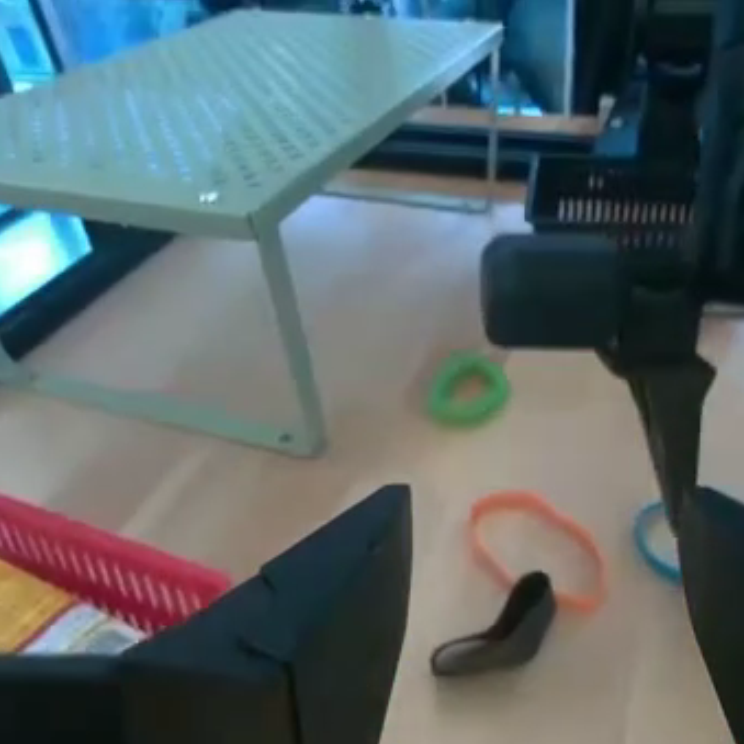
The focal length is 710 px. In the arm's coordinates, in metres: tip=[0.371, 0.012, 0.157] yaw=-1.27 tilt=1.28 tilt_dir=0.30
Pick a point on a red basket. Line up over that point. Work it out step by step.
Red basket: pixel (117, 573)
Spot straight below the gripper: below the image
Gap right in the image: about -0.136 m
Gap up in the image: about 0.083 m
Image right, in the arm's axes = (cos(yaw), sin(yaw)) = (cos(-1.27), sin(-1.27)) = (0.296, -0.955)
Image up, in the arm's axes = (-sin(yaw), cos(yaw)) = (0.955, 0.296)
Move = gap right * image right + gap up * image up = -0.136 * (0.296, -0.955) + 0.083 * (0.955, 0.296) = (0.039, 0.154) m
New position = tip + move = (0.371, 0.012) + (0.039, 0.154) = (0.410, 0.166) m
Length of the move = sqrt(0.039^2 + 0.154^2) = 0.159 m
Lined up already (within 0.02 m)? 0.159 >= 0.02, so no
